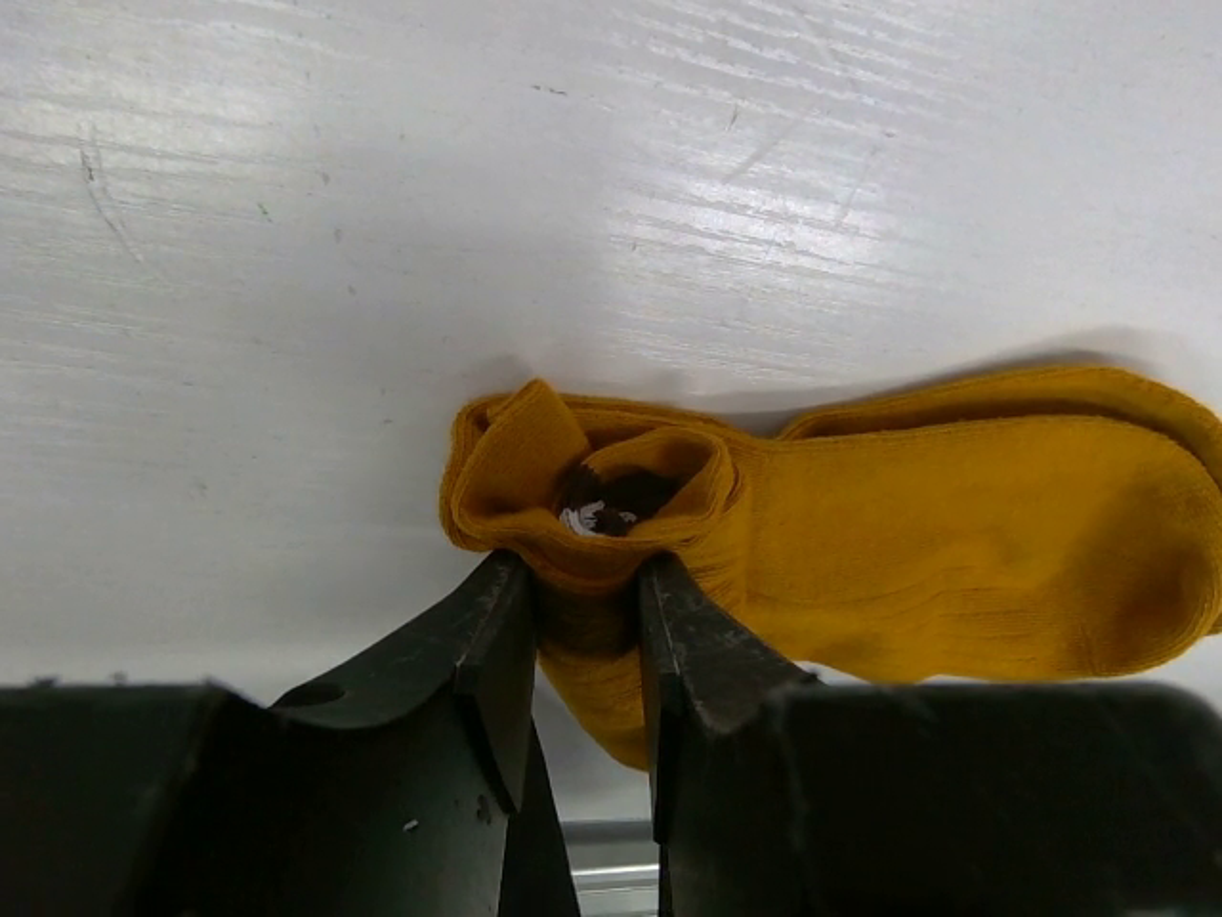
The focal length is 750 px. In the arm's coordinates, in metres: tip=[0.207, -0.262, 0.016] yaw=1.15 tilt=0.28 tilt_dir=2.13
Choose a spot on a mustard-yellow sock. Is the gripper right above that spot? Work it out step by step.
Mustard-yellow sock: pixel (1007, 524)
Spot straight below the gripper: (587, 550)
Error right in the image ~ 0.093 m
Error up in the image ~ -0.007 m, ignoring height (the point only appears above the landing spot because of the viewpoint)
Image right, in the arm's axes = (cos(yaw), sin(yaw)) = (cos(1.15), sin(1.15)) = (0.408, 0.913)
Image up, in the arm's axes = (-sin(yaw), cos(yaw)) = (-0.913, 0.408)
Move = error right * image right + error up * image up = 0.093 * (0.408, 0.913) + (-0.007) * (-0.913, 0.408) = (0.044, 0.082) m
Goal = tip + move = (0.207, -0.262) + (0.044, 0.082) = (0.251, -0.180) m
Distance to move = sqrt(0.044**2 + 0.082**2) = 0.093 m
Lined up (within 0.02 m)? 0.093 >= 0.02, so no
